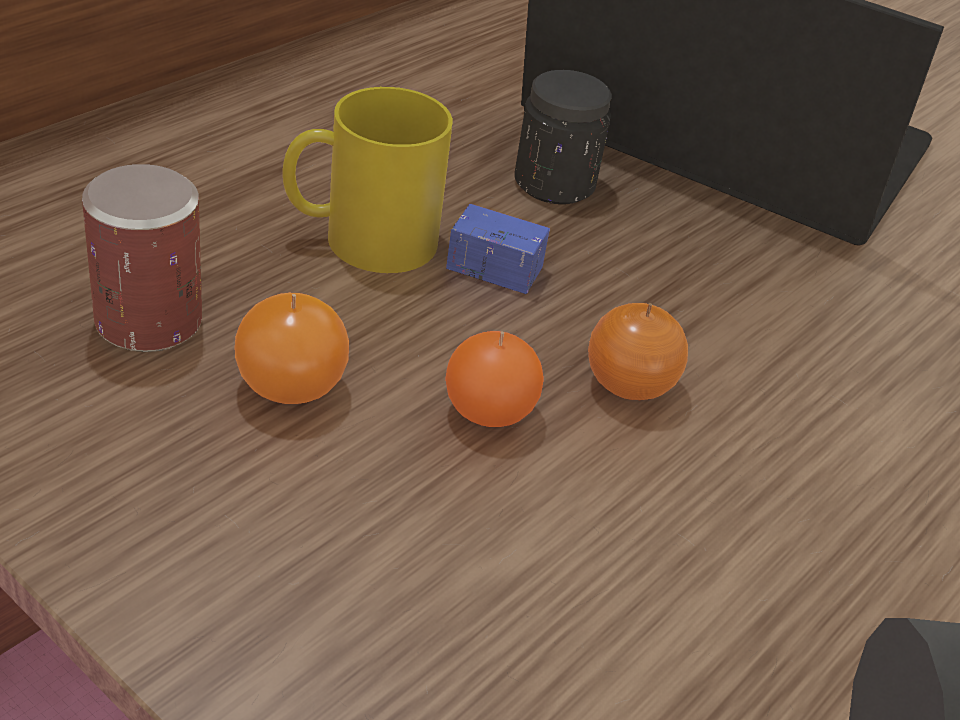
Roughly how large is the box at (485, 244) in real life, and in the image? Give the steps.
Physical span ≈ 7.4 cm
Opposite edges: (451, 234), (542, 262)
Apparent span = √((542 - 451)² + (262 - 234)²) = 95 px
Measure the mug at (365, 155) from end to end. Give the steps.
Physical span ≈ 13.7 cm
Opposite edges: (353, 265), (374, 87)
Apparent span = √((374 - 353)² + (265 - 87)²) = 179 px
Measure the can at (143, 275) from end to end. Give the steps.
Physical span ≈ 12.6 cm
Opposite edges: (139, 164), (146, 351)
Apparent span = √((146 - 139)² + (351 - 164)²) = 187 px
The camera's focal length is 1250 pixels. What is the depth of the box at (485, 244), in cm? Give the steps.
Depth = focal length × physical span / apparent span = 1250 × 7.4 / 95 = 97.4 cm
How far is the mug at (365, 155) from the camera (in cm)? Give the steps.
Depth = focal length × physical span / apparent span = 1250 × 13.7 / 179 = 95.7 cm
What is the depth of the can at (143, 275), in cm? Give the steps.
Depth = focal length × physical span / apparent span = 1250 × 12.6 / 187 = 84.2 cm
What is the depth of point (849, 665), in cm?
73.1
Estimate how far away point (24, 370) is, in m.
0.836
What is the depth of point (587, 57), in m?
1.100
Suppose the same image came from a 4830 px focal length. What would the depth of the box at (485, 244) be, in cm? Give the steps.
Depth = focal length × physical span / apparent span = 4830 × 7.4 / 95 = 376.2 cm
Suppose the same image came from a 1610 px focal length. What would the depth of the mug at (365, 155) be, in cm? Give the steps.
Depth = focal length × physical span / apparent span = 1610 × 13.7 / 179 = 123.2 cm
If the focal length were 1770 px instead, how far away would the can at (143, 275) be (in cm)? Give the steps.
Depth = focal length × physical span / apparent span = 1770 × 12.6 / 187 = 119.3 cm
